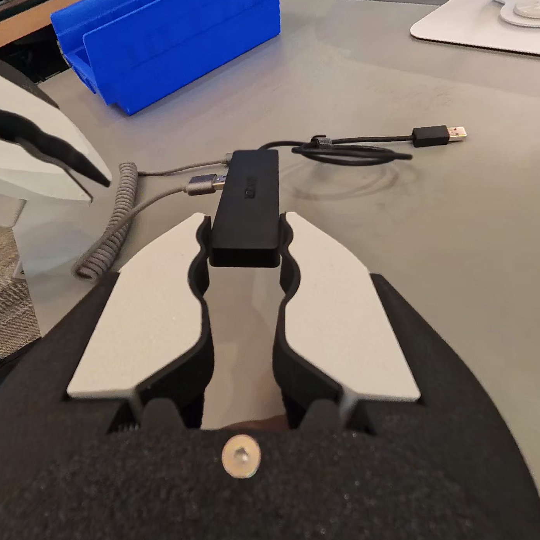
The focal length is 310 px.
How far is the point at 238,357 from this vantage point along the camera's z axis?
0.19m

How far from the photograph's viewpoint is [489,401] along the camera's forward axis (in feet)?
0.22

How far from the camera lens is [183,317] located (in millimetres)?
78

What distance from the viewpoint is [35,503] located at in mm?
45

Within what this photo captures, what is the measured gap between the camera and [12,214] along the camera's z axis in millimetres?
170

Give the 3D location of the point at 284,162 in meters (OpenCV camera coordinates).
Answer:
(0.012, -0.100, 0.278)

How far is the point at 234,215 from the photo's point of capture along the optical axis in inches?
5.72

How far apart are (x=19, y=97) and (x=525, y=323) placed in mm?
307

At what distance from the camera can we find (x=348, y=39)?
0.39 metres

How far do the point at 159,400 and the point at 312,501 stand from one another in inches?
1.22

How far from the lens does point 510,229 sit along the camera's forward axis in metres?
0.20

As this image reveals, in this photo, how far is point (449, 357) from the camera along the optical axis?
7.5 centimetres

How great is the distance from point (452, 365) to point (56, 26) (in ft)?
2.08

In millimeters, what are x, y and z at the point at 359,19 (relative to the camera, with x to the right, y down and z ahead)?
(124, -356, 419)

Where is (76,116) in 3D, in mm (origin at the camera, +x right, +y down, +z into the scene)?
(-290, -231, 421)

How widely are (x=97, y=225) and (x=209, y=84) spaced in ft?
0.84

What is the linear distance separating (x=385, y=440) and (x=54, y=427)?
0.193ft
